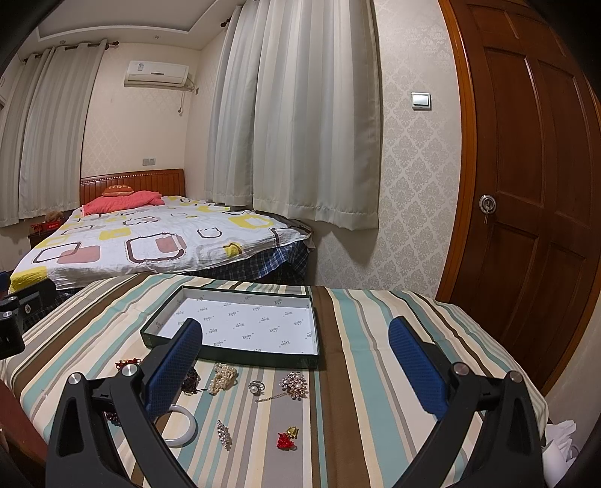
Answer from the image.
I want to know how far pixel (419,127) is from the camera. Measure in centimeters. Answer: Approximately 72.5 cm.
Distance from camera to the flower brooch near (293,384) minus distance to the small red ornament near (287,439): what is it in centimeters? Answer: Approximately 9.0 cm.
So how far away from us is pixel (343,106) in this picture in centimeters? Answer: Approximately 81.7 cm.
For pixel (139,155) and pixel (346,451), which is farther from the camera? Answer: Pixel (139,155).
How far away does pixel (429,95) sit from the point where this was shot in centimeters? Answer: Approximately 63.9 cm.
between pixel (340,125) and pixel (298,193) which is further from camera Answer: Pixel (298,193).
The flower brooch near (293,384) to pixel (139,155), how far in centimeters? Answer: Approximately 293.6 cm.
